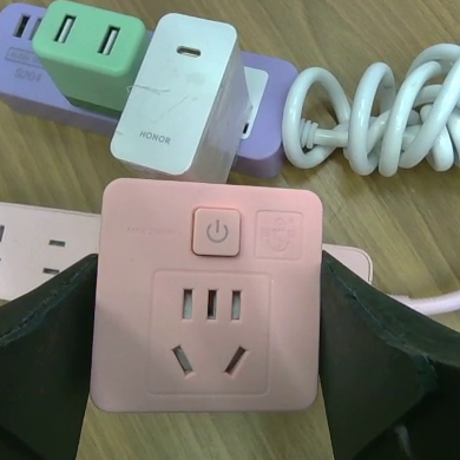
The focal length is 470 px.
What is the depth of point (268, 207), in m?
0.12
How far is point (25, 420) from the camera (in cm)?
8.7
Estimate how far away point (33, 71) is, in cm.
22.6
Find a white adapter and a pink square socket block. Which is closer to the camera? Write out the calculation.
White adapter: pixel (186, 111), depth ~ 15.1 cm
Pink square socket block: pixel (207, 323), depth ~ 11.8 cm
Depths: 11.8 < 15.1
Closer to the camera: pink square socket block
